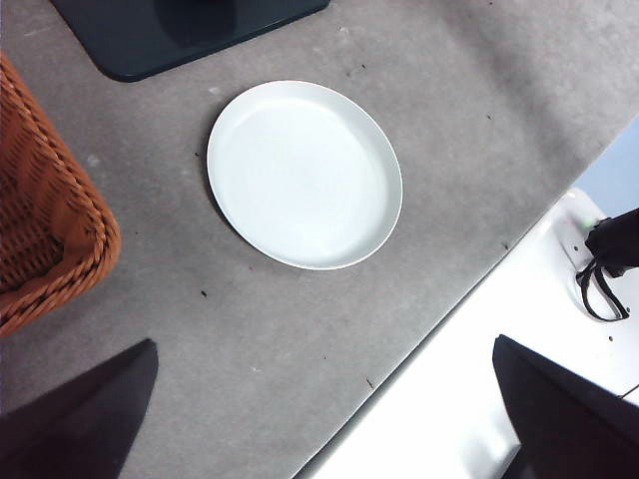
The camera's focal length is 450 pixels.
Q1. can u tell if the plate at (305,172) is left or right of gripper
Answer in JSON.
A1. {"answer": "left"}

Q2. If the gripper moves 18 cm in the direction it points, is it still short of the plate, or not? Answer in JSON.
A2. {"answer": true}

